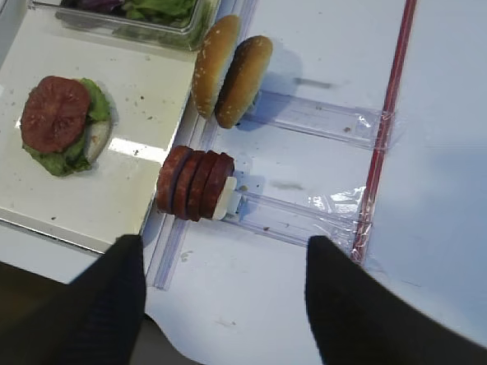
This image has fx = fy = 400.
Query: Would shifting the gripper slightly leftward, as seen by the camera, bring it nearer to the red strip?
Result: no
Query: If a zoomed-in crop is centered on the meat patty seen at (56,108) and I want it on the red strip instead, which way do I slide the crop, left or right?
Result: right
